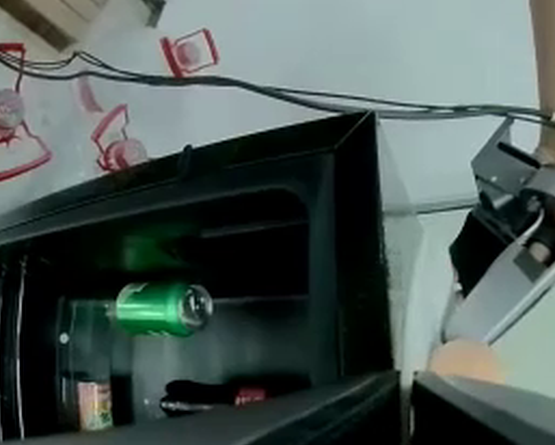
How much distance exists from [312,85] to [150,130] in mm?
547

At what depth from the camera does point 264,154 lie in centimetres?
17.4

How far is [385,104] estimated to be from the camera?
71.6cm

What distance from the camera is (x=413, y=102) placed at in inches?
26.83

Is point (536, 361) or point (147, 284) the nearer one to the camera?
point (147, 284)

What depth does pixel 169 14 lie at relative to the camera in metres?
1.288

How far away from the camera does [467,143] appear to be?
56.8 centimetres

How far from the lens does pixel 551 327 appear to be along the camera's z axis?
0.541 metres

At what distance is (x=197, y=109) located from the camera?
101.0 centimetres

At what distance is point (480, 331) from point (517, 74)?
27.57 inches

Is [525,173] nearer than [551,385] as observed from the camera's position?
Yes

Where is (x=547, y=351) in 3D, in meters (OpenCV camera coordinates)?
(0.577, 0.314, 0.539)

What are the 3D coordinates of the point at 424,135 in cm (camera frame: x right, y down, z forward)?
(30.6, -19.2, 63.6)

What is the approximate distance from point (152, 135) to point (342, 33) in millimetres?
662

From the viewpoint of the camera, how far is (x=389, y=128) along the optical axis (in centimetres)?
68.9

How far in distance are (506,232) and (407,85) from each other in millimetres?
627

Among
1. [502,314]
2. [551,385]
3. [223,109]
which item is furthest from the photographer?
[223,109]

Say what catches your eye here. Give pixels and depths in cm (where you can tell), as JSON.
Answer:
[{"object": "green can", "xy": [158, 307], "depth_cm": 37.7}, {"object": "fridge", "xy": [348, 232]}, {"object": "egg", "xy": [463, 357]}]
